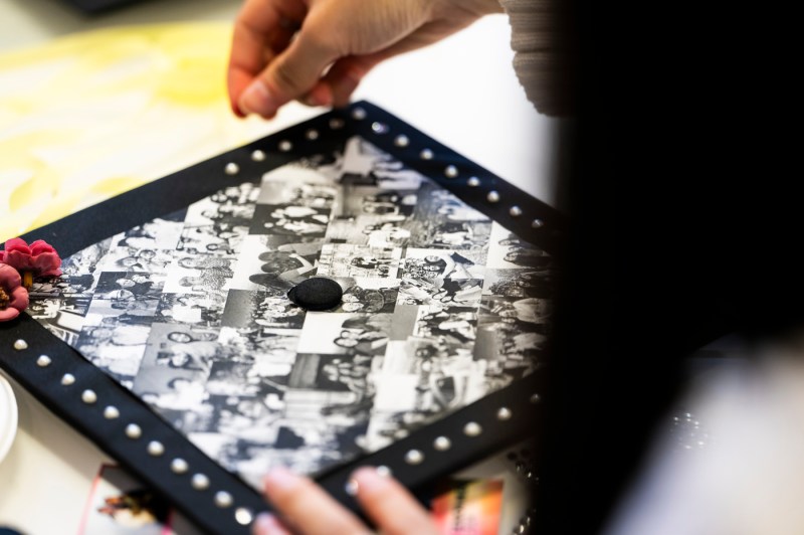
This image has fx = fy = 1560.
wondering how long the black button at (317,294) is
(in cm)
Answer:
2.4 cm
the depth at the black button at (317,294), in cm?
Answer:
67.5 cm
